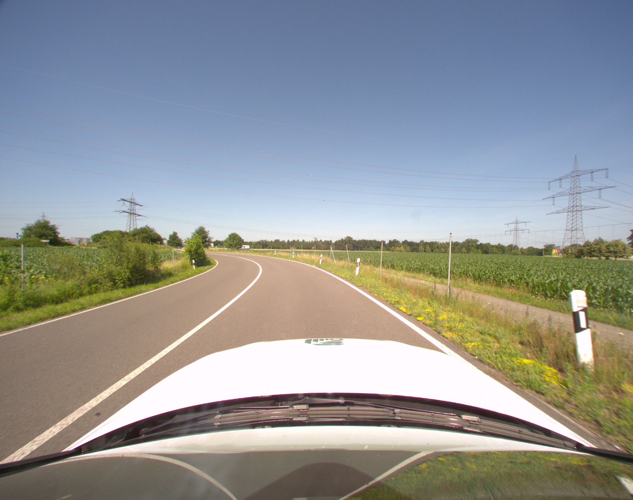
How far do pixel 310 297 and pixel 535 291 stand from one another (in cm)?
1044

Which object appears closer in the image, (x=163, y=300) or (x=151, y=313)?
(x=151, y=313)

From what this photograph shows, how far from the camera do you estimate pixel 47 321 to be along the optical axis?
19.5ft

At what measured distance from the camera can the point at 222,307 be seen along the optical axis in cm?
662

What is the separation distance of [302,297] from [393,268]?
17978 mm

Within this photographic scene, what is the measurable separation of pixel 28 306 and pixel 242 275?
8998 millimetres

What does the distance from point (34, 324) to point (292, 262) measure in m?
20.8

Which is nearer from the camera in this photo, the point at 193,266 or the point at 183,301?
the point at 183,301

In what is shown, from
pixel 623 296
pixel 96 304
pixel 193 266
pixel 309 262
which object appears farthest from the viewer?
pixel 309 262

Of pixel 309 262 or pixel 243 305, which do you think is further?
pixel 309 262

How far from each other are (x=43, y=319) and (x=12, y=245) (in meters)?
83.6

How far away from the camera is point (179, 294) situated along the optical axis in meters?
9.36

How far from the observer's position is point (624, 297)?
833 centimetres

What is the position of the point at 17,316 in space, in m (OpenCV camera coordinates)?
(-8.05, 1.78, 6.28)

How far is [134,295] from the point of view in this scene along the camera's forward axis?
952 centimetres

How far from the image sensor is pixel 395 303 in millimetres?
6293

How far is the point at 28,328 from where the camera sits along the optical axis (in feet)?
17.5

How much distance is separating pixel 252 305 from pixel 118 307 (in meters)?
4.33

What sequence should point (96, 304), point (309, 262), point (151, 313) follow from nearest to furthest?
point (151, 313)
point (96, 304)
point (309, 262)

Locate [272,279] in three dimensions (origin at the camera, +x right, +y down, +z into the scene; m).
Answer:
(-2.59, 1.63, 12.66)

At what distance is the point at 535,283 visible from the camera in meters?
10.7

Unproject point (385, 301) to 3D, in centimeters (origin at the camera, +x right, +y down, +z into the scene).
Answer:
(186, 150, 678)

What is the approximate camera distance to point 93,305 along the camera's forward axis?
7.53 meters
